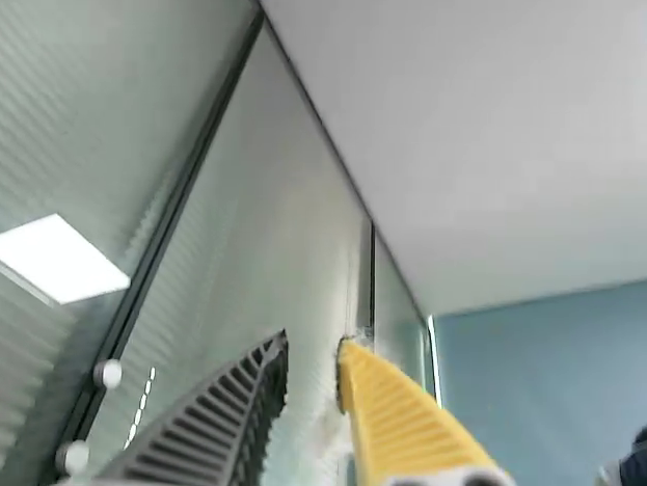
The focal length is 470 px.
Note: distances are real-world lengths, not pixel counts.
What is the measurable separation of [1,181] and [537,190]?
1.454 metres

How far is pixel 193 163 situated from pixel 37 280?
351 mm

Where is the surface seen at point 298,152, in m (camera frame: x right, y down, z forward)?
(-0.065, -0.237, 1.222)

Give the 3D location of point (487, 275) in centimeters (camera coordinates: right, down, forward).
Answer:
(63.8, 12.7, 182.8)

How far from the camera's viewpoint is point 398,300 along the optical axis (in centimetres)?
160.6

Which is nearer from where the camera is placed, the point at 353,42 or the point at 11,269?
the point at 11,269

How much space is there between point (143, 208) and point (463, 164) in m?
1.068

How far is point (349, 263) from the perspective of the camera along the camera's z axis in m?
1.350

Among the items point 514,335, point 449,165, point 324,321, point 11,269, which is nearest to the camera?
point 11,269

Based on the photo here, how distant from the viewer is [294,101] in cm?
127.3

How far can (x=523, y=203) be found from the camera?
5.115 ft

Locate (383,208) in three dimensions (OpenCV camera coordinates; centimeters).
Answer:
(20.8, -12.0, 161.7)

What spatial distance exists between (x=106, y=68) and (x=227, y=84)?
0.327 m

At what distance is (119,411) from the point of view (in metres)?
0.573

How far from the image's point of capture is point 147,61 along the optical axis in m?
0.772

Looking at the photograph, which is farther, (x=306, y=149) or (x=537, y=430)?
(x=537, y=430)

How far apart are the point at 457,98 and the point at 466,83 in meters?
0.046

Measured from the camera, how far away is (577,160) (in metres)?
1.426

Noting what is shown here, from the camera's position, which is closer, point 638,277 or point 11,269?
point 11,269

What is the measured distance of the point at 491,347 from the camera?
1.928m

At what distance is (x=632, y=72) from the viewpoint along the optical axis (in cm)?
121.9

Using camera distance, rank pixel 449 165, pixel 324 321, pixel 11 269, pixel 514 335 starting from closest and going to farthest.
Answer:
pixel 11 269
pixel 324 321
pixel 449 165
pixel 514 335

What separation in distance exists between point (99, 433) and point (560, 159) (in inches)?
55.13
